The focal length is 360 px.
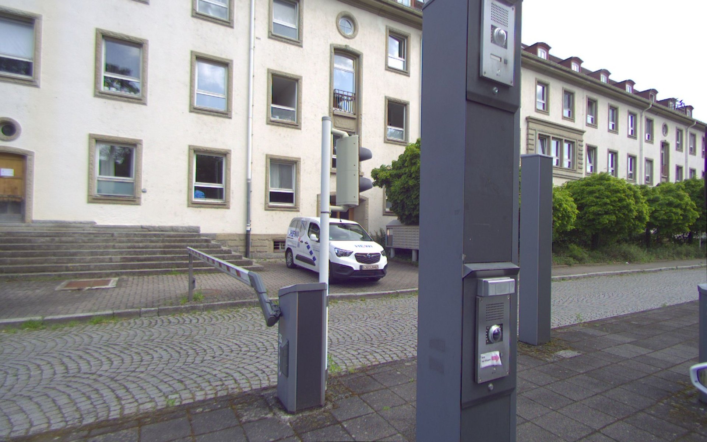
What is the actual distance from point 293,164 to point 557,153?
19.4 metres

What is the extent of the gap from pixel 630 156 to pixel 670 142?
7672 mm

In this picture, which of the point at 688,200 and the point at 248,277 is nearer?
the point at 248,277

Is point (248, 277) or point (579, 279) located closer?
point (248, 277)

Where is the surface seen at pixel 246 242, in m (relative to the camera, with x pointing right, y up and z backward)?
(-4.43, -0.74, -14.69)

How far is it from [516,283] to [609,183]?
57.8 ft

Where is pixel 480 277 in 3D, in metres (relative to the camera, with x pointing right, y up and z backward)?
(4.05, -1.67, -11.79)

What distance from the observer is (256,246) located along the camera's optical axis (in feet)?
49.1

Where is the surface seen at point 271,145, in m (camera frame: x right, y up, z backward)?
(-3.58, 3.17, -15.36)

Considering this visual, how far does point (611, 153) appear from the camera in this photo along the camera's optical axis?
29110 millimetres

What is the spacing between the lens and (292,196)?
15.9m

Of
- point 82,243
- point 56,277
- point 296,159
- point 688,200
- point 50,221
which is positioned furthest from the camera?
point 688,200

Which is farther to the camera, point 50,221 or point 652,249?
point 652,249

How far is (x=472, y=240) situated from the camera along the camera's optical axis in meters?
19.5

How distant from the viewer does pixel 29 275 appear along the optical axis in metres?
8.78

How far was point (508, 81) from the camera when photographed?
1239mm

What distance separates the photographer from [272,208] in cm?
1532

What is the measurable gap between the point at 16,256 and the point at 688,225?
3449 cm

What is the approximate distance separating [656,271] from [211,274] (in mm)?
16922

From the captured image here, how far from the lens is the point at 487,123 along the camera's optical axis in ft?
4.06

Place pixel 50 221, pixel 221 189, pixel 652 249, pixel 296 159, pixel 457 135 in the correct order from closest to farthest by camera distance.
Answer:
pixel 457 135 < pixel 50 221 < pixel 221 189 < pixel 296 159 < pixel 652 249

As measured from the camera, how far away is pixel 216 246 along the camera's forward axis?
11.7 m

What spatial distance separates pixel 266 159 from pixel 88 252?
281 inches
